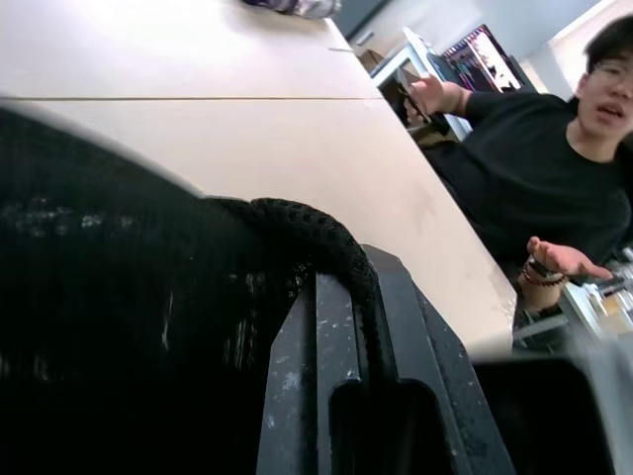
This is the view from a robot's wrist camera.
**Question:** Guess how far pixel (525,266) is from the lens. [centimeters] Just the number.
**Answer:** 83.0

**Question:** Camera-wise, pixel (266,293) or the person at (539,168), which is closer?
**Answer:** pixel (266,293)

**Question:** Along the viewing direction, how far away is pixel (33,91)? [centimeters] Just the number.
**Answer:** 21.1

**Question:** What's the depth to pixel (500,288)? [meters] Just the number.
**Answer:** 0.620

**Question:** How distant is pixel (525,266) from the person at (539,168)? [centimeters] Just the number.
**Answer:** 24.3

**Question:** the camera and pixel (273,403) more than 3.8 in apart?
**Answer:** No

